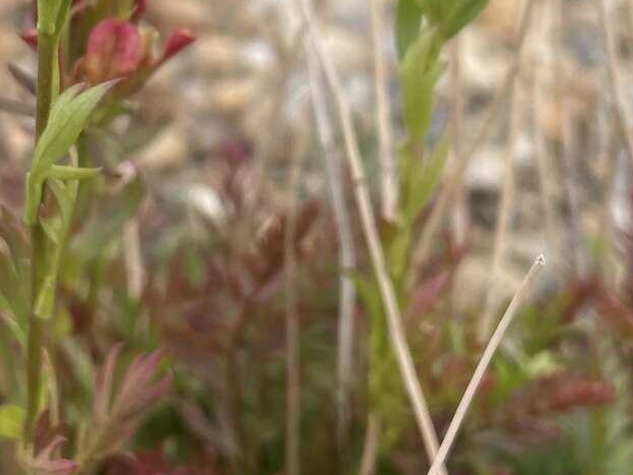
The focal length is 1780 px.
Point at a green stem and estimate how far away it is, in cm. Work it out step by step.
Pixel: (39, 239)
Endpoints: (31, 435), (47, 38)
Apparent size = √((47 - 31)² + (435 - 38)²) = 397 px
Real size ≈ 3.3 cm
Distance = focal length × real size / apparent size = 1780 × 3.3 / 397 = 14.8 cm
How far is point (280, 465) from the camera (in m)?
0.217
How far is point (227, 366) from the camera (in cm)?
20.8
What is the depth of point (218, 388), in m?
0.209
